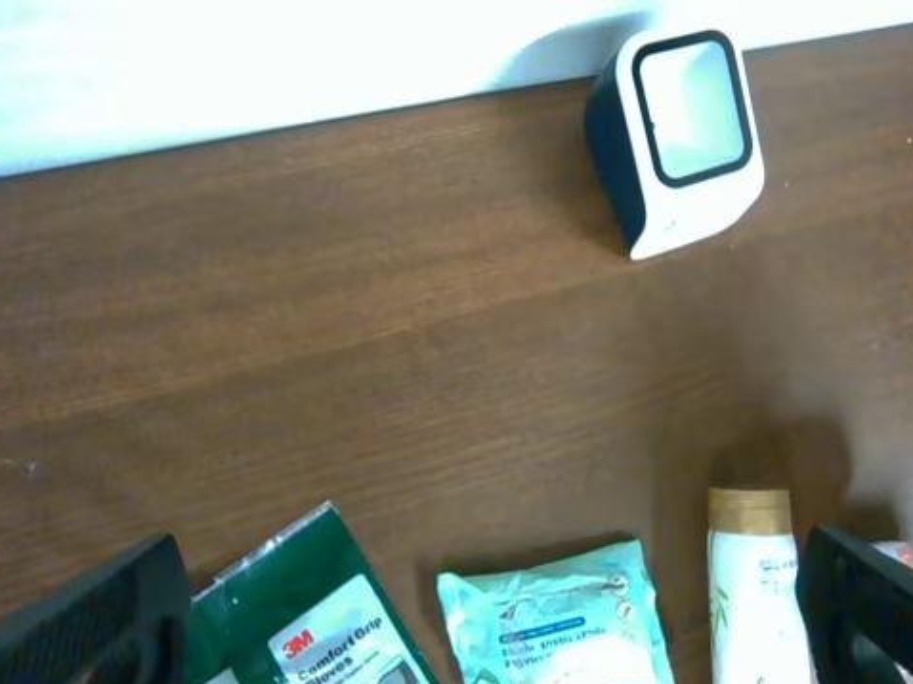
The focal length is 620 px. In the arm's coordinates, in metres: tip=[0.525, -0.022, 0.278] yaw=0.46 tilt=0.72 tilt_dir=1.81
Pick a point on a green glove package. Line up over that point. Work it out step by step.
Green glove package: at (293, 627)
Going straight down, the gripper lands at: (406, 513)
Gap right in the image: about -0.059 m
Gap up in the image: about -0.060 m
Image right, in the arm's axes = (cos(yaw), sin(yaw)) = (cos(0.46), sin(0.46)) = (0.896, 0.444)
Image up, in the arm's axes = (-sin(yaw), cos(yaw)) = (-0.444, 0.896)
Move = gap right * image right + gap up * image up = -0.059 * (0.896, 0.444) + (-0.060) * (-0.444, 0.896) = (-0.026, -0.080) m
Target = tip + move = (0.525, -0.022) + (-0.026, -0.080) = (0.499, -0.102) m
Distance to move = sqrt((-0.026)^2 + (-0.080)^2) = 0.084 m
Lined up before the move (within 0.02 m)? 0.084 >= 0.02, so no
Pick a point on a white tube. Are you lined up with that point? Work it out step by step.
White tube: at (759, 642)
Going straight down, the gripper lands at: (406, 513)
Gap right in the image: about 0.202 m
Gap up in the image: about -0.071 m
Image right, in the arm's axes = (cos(yaw), sin(yaw)) = (cos(0.46), sin(0.46)) = (0.896, 0.444)
Image up, in the arm's axes = (-sin(yaw), cos(yaw)) = (-0.444, 0.896)
Move = gap right * image right + gap up * image up = 0.202 * (0.896, 0.444) + (-0.071) * (-0.444, 0.896) = (0.213, 0.026) m
Target = tip + move = (0.525, -0.022) + (0.213, 0.026) = (0.738, 0.004) m
Distance to move = sqrt(0.213^2 + 0.026^2) = 0.215 m
Lined up (within 0.02 m)? 0.215 >= 0.02, so no
